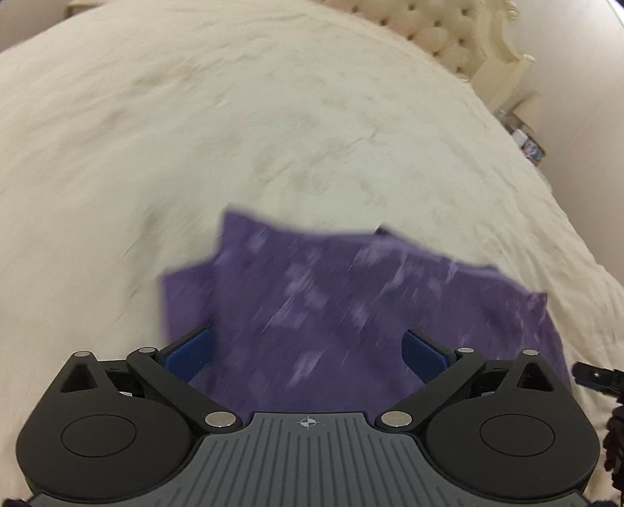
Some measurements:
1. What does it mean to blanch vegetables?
Boil briefly, then cool in ice water
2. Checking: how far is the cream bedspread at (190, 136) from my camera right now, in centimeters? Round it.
Approximately 28 centimeters.
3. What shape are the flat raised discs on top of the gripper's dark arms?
Round
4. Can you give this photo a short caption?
Gripper over purple cloth on a bed
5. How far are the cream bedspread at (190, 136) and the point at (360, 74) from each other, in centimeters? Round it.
Approximately 56 centimeters.
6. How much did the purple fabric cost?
Can't tell from the photo
